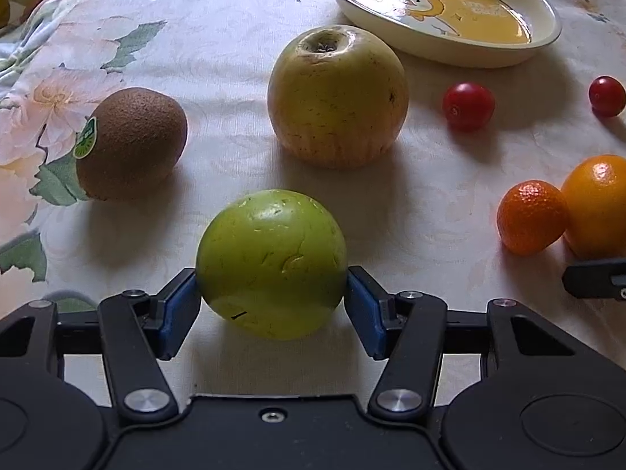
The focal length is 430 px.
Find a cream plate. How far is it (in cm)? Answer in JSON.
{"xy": [420, 34], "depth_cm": 23.6}
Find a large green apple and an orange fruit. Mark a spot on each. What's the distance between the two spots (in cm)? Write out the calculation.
Large green apple: pixel (337, 94), depth ≈ 17.6 cm
Orange fruit: pixel (531, 218), depth ≈ 15.9 cm
Difference in the image plane ≈ 9.9 cm
Depth difference = 17.6 − 15.9 = 1.7 cm
Straight-line distance = √(difference in the image plane² + depth difference²) = √(9.9² + 1.7²) = 10.0 cm
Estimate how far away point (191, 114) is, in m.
0.240
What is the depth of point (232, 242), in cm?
12.8
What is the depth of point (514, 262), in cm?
17.1
